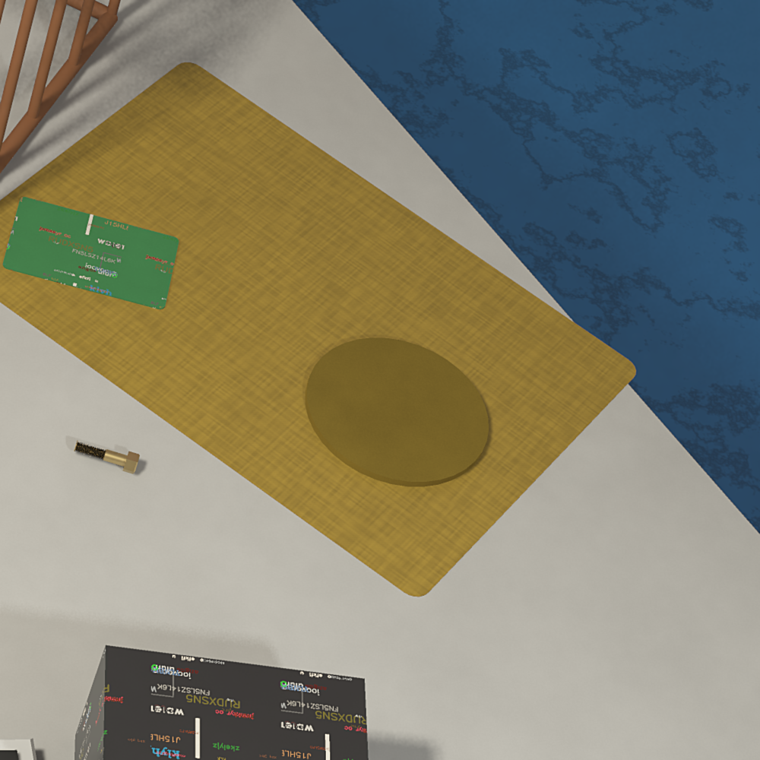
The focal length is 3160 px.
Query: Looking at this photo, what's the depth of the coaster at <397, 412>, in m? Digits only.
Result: 1.62
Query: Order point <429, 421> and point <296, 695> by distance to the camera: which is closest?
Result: point <296, 695>
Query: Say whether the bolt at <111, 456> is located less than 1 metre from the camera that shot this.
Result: No
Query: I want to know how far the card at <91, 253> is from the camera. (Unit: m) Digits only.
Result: 1.64
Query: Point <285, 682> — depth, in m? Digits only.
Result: 1.40
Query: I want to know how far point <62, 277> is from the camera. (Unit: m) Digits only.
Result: 1.62
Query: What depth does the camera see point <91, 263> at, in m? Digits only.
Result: 1.63
